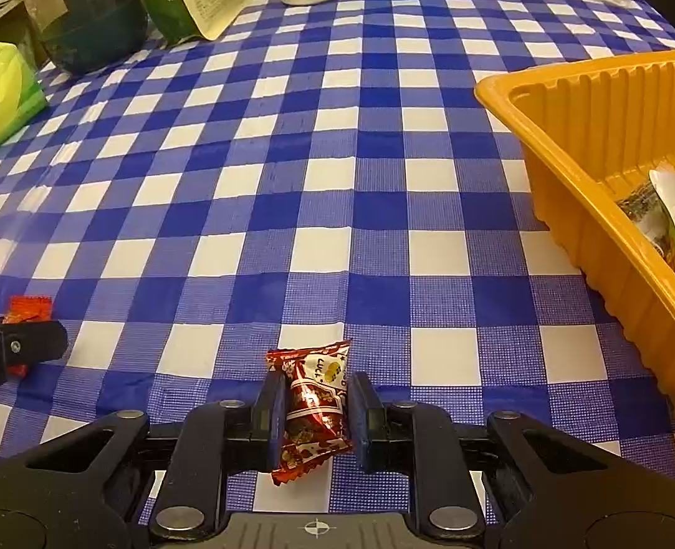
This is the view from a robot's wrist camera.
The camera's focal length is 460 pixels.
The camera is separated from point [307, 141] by 0.283 metres.
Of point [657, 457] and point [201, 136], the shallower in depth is point [657, 457].
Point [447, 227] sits 0.229 metres from the camera.
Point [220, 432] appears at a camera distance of 0.082 metres.
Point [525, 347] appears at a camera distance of 0.185 metres.
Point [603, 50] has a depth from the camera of 0.334 metres.
